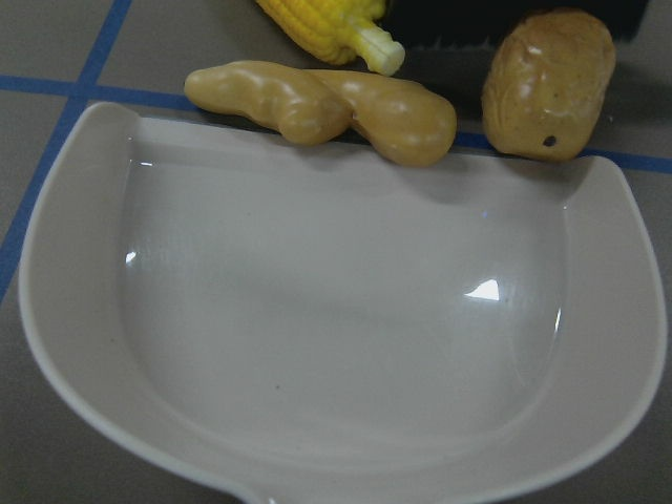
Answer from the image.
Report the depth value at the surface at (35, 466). 173 mm
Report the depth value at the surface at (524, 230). 233 mm
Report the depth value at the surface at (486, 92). 233 mm
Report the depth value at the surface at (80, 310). 185 mm
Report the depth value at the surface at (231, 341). 198 mm
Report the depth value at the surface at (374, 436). 186 mm
